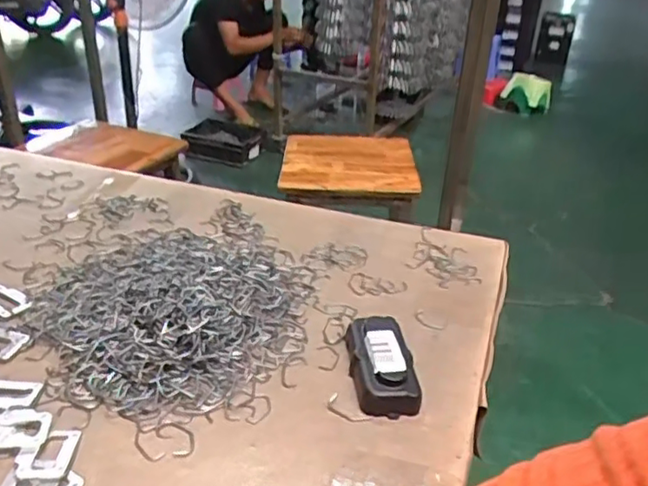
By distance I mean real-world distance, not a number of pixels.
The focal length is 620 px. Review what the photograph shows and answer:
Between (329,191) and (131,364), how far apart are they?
81.4cm

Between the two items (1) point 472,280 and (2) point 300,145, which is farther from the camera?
(2) point 300,145

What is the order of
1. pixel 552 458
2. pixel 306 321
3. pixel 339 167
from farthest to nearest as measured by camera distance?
pixel 339 167 > pixel 306 321 > pixel 552 458

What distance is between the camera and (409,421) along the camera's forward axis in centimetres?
50.0

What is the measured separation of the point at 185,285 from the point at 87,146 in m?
0.952

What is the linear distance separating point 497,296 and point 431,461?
25.0cm

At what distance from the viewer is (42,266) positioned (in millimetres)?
673

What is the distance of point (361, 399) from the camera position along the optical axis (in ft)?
1.668

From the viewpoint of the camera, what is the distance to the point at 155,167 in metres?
1.370

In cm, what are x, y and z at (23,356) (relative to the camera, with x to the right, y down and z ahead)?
(-26.2, 9.9, 54.5)

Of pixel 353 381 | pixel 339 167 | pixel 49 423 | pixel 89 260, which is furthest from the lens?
pixel 339 167

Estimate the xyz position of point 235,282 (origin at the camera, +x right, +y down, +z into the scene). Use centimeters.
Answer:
(-8.7, 3.9, 61.4)

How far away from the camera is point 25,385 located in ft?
1.681

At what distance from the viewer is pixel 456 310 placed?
0.637m

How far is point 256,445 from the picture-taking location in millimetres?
472

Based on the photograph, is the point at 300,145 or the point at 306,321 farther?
the point at 300,145

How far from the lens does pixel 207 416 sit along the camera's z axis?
495 millimetres

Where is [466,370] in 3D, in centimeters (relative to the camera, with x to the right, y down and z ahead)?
(12.7, 11.4, 55.8)

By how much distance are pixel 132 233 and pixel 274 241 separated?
16.9 cm

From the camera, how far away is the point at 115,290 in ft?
2.051

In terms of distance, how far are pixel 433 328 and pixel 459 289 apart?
0.088 metres

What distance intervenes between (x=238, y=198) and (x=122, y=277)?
0.216m

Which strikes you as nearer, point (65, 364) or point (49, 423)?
point (49, 423)
